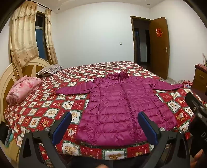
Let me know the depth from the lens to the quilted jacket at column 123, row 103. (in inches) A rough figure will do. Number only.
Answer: 14
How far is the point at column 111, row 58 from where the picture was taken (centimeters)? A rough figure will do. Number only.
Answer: 225
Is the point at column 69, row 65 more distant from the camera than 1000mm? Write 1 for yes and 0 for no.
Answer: 1
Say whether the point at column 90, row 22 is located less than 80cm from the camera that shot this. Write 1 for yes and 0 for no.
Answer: 0
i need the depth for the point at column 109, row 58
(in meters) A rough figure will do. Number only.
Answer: 2.24
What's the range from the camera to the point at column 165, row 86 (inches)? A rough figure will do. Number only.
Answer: 18
